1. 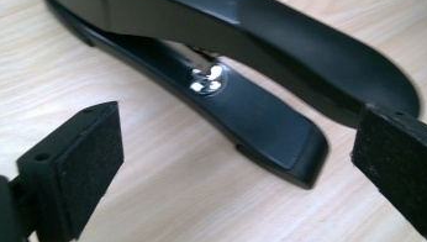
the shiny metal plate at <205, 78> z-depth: 19.4 centimeters
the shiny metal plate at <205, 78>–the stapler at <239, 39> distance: 7.6 centimeters
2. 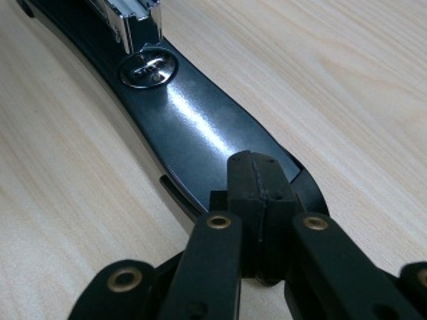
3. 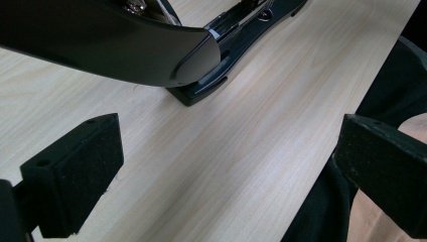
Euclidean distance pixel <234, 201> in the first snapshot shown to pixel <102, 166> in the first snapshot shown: 11.5 centimeters
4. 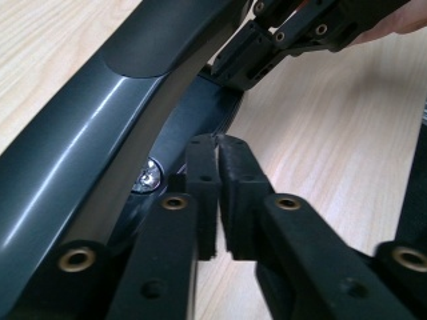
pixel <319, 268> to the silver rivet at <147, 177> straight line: 12.0 centimeters
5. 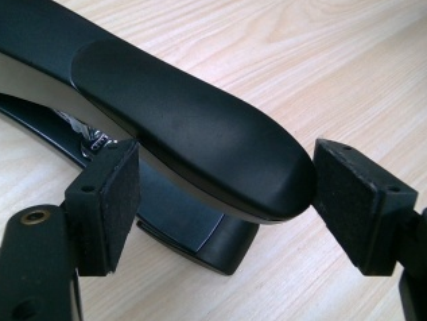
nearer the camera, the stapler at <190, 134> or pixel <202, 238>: The stapler at <190, 134>
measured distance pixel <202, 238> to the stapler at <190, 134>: 8.7 centimeters
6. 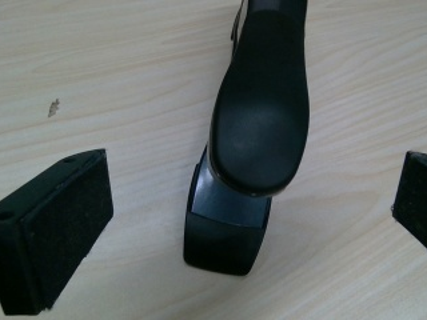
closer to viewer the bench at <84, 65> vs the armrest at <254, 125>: The armrest
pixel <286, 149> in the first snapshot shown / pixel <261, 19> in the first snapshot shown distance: 10.0 centimeters
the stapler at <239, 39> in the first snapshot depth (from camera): 12.0 centimeters
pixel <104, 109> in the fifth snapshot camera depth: 10.0 centimeters
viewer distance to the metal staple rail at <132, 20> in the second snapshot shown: 11.7 centimeters
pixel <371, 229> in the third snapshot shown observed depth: 19.3 centimeters
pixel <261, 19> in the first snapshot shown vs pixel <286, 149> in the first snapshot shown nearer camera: Pixel <261, 19> in the first snapshot shown
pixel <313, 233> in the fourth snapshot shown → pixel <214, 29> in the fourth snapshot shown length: 8.7 centimeters
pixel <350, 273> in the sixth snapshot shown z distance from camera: 17.0 centimeters
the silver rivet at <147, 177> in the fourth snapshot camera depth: 16.0 centimeters
